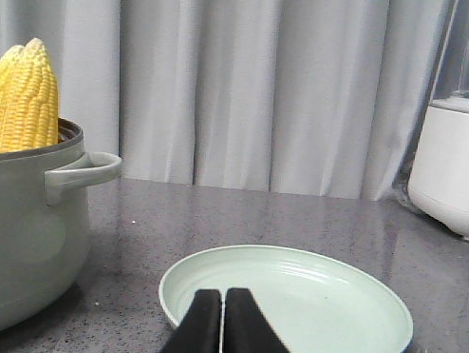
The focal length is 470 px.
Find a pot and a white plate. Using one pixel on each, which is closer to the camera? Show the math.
Pot: at (7, 230), depth ≈ 30.0 cm
White plate: at (342, 323), depth ≈ 38.4 cm
Depths: 30.0 < 38.4
Closer to the camera: pot
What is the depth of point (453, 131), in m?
0.626
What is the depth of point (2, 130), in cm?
37.4
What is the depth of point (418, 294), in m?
0.470
